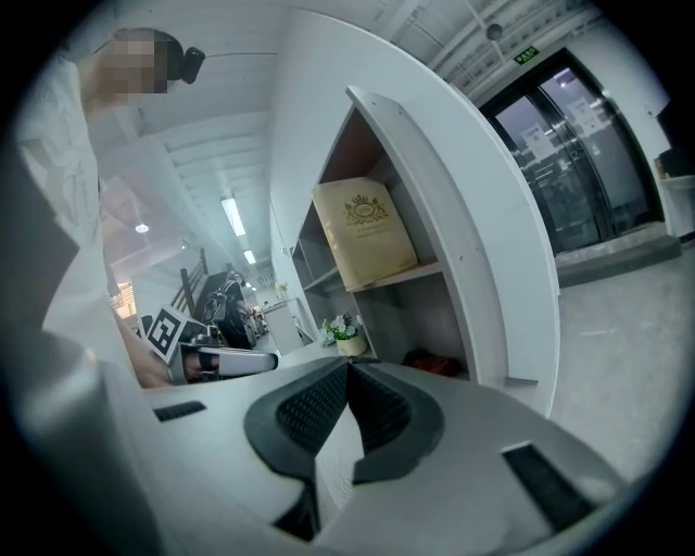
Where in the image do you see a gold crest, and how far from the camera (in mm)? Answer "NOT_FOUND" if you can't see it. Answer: (365, 211), 323 mm
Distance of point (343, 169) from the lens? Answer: 354 mm
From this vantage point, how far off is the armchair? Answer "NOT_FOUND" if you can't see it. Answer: NOT_FOUND
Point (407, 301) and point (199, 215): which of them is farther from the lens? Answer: point (199, 215)
